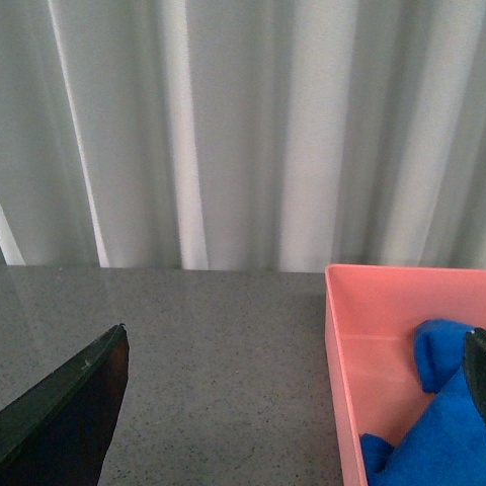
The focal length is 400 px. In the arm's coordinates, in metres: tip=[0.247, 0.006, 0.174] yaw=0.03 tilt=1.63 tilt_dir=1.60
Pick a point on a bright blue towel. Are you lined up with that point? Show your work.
Bright blue towel: pixel (444, 451)
Where the gripper would land if lowered vertically: below the picture
Error right in the picture ≈ 0.142 m
Error up in the picture ≈ 0.138 m
Picture right, in the arm's axes = (cos(yaw), sin(yaw)) = (cos(0.03), sin(0.03)) = (1.000, 0.030)
Picture up, in the arm's axes = (-sin(yaw), cos(yaw)) = (-0.030, 1.000)
Move = error right * picture right + error up * picture up = 0.142 * (1.000, 0.030) + 0.138 * (-0.030, 1.000) = (0.138, 0.142) m
New position = tip + move = (0.247, 0.006) + (0.138, 0.142) = (0.385, 0.148) m
Distance to move = sqrt(0.138^2 + 0.142^2) = 0.198 m
Lined up (within 0.02 m)? 0.198 >= 0.02, so no
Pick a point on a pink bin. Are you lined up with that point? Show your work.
Pink bin: pixel (378, 304)
Where the gripper would land if lowered vertically: below the picture
Error right in the picture ≈ 0.141 m
Error up in the picture ≈ 0.344 m
Picture right, in the arm's axes = (cos(yaw), sin(yaw)) = (cos(0.03), sin(0.03)) = (1.000, 0.030)
Picture up, in the arm's axes = (-sin(yaw), cos(yaw)) = (-0.030, 1.000)
Move = error right * picture right + error up * picture up = 0.141 * (1.000, 0.030) + 0.344 * (-0.030, 1.000) = (0.131, 0.348) m
New position = tip + move = (0.247, 0.006) + (0.131, 0.348) = (0.378, 0.354) m
Distance to move = sqrt(0.131^2 + 0.348^2) = 0.372 m
Lined up (within 0.02 m)? 0.372 >= 0.02, so no
